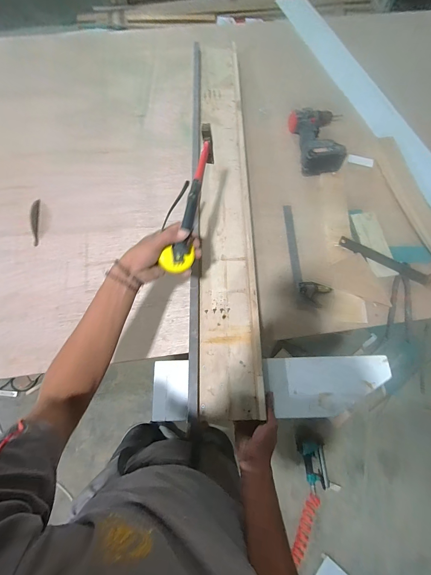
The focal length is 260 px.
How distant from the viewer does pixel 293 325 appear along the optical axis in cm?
70.1

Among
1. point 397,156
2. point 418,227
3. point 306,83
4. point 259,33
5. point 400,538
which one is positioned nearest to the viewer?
point 418,227

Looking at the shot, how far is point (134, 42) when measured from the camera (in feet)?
3.29

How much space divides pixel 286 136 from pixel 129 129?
0.55m

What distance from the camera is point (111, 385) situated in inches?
55.46

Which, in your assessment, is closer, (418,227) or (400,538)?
(418,227)

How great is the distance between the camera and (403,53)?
4.326ft

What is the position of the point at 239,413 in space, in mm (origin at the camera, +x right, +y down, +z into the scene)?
(47, 252, 516)

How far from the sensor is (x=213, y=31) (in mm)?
1065

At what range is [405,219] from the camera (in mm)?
790

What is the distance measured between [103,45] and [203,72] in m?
0.41

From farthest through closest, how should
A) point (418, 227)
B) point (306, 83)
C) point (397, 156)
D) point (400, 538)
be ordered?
point (400, 538) → point (306, 83) → point (397, 156) → point (418, 227)

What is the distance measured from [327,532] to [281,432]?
0.47 m

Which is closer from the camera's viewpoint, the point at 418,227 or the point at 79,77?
the point at 418,227

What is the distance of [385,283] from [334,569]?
1.45 m

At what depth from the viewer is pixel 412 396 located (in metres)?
1.50

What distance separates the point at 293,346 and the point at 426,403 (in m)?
0.83

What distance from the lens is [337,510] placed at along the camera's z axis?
130.1 centimetres

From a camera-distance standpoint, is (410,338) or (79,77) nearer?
(79,77)

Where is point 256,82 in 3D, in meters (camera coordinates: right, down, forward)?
(0.151, -0.757, 0.954)

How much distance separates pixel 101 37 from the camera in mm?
987

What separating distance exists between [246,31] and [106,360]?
4.388ft

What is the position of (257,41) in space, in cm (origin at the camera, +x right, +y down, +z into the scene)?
(16.5, -96.8, 101.5)
